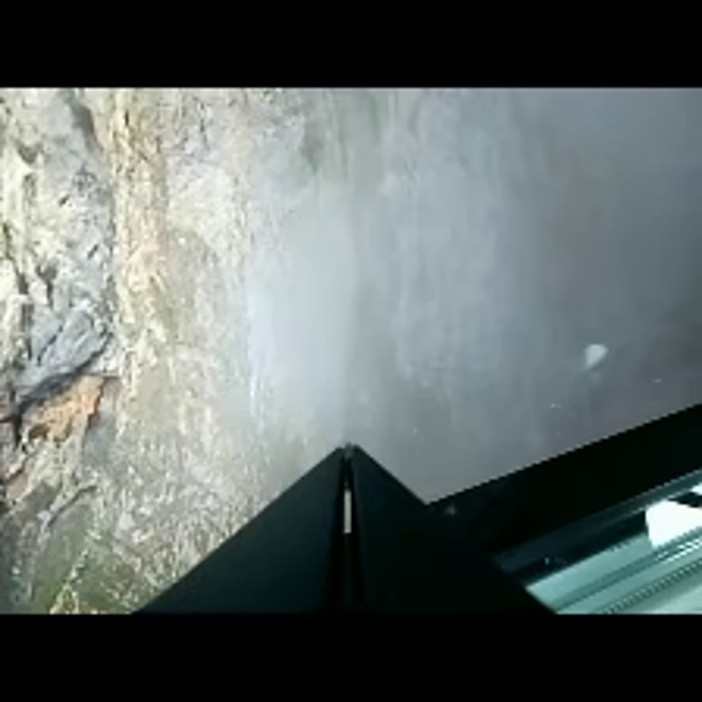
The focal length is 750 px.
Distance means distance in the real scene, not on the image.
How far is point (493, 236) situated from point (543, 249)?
34mm

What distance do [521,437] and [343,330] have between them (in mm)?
124

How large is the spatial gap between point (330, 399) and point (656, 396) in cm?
21.4

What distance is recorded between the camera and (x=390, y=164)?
1.186 feet

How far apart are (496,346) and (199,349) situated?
0.160 metres

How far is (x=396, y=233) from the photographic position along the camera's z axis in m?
0.366

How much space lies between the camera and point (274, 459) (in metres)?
0.347

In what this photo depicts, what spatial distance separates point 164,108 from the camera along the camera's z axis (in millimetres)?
317

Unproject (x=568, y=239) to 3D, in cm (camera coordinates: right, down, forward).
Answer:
(13.2, -6.7, 41.1)

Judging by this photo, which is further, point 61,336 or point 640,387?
point 640,387

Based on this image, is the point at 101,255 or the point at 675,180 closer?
the point at 101,255

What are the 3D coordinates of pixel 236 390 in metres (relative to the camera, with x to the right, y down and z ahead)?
(-0.041, 0.012, 0.337)

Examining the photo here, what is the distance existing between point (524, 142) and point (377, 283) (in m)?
0.114

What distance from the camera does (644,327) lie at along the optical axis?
440mm

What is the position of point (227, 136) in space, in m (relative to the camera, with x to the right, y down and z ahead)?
(-0.044, -0.099, 0.328)

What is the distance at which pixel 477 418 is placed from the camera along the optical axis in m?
0.395

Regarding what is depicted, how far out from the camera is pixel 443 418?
0.386 metres

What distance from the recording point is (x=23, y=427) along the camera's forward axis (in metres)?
0.300

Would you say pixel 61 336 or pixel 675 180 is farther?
pixel 675 180

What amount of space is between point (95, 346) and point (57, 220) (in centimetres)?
5.2

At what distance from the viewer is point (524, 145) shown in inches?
15.51
